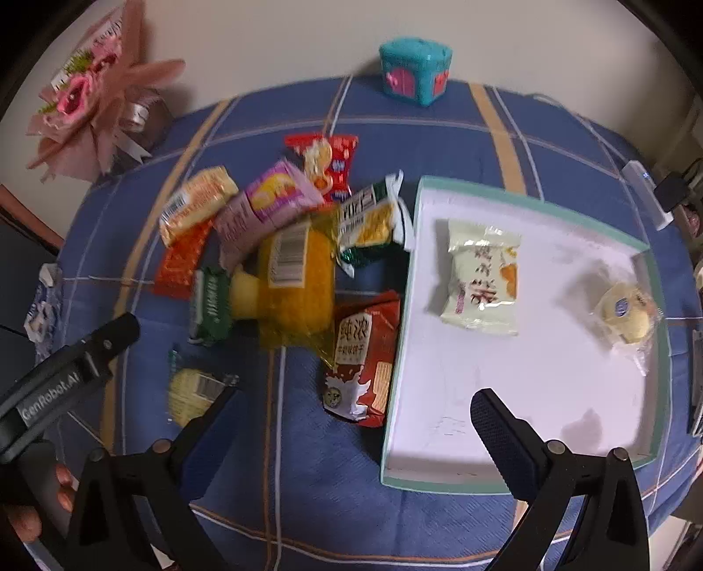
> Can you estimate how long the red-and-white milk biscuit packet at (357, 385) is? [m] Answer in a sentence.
Judging from the image, the red-and-white milk biscuit packet at (357, 385) is about 0.07 m long.
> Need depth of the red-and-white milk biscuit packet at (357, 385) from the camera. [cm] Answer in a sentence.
From where the picture was taken, the red-and-white milk biscuit packet at (357, 385) is about 15 cm away.
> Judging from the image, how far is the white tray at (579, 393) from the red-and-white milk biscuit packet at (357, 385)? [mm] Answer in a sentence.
The real-world distance between the white tray at (579, 393) and the red-and-white milk biscuit packet at (357, 385) is approximately 189 mm.
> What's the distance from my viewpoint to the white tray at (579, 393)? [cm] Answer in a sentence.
From where the picture was taken, the white tray at (579, 393) is about 16 cm away.
